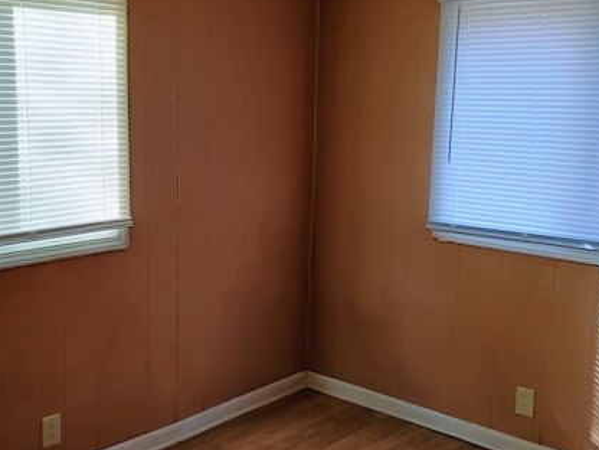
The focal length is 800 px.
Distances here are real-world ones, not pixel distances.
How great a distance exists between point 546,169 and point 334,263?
121 centimetres

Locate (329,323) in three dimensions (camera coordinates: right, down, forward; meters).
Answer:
(0.15, 0.51, 4.14)

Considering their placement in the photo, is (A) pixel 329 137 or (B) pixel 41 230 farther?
(A) pixel 329 137

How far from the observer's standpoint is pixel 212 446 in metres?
3.51

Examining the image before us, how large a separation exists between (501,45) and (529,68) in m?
0.16

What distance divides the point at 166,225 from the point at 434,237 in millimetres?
1203

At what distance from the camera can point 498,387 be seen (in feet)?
11.6

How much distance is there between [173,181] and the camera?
3359 mm

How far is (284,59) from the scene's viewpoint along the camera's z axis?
3827 mm

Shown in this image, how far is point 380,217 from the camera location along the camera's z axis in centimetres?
384

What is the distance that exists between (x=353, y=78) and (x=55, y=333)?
1.83 m

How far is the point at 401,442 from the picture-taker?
361 cm

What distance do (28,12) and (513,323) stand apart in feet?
7.49

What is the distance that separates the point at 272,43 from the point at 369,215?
36.5 inches

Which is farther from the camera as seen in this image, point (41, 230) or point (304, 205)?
point (304, 205)

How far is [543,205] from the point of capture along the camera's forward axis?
3300 millimetres

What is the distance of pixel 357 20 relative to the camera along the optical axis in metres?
3.81

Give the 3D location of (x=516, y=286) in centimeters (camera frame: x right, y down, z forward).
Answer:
(91, 26, 342)

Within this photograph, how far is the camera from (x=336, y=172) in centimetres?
399

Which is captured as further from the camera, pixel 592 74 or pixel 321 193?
pixel 321 193

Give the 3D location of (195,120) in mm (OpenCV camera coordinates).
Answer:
(-445, -444, 3418)
